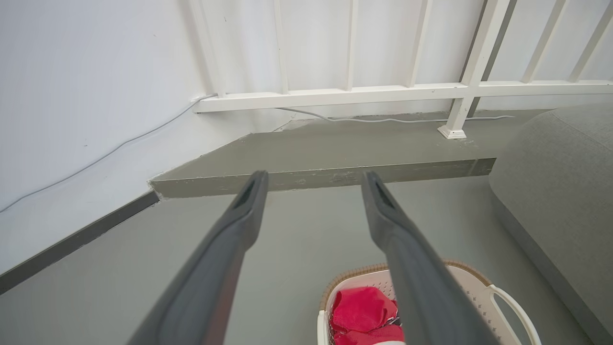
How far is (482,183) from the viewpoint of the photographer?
2.390 ft

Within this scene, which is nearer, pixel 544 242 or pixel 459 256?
pixel 544 242

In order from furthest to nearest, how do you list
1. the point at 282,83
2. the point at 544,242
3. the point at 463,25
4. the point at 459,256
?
the point at 463,25 > the point at 282,83 > the point at 459,256 > the point at 544,242

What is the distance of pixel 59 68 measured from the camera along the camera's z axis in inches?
17.62

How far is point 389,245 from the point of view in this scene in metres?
0.08

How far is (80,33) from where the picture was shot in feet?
1.48

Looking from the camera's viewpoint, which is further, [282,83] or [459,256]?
[282,83]

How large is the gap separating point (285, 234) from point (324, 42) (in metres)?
0.69

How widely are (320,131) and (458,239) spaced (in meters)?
0.56

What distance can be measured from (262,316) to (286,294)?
62 mm

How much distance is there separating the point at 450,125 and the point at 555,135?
40.4 centimetres

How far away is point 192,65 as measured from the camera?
2.109 ft

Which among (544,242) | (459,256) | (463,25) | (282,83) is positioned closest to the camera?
(544,242)

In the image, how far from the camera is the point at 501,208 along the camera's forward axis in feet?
1.82

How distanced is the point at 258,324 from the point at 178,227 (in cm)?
35.5

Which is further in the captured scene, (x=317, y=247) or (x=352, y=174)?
(x=352, y=174)

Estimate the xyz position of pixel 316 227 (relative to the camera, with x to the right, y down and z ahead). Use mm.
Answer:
(29, 172, 635)

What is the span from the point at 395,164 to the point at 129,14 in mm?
781

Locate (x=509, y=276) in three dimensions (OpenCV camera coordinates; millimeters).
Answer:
(458, 252, 499)

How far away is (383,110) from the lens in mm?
985

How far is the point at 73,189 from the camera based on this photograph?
1.801 ft

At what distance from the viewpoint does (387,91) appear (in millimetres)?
702

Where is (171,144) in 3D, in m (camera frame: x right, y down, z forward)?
(-0.401, -0.059, 0.690)
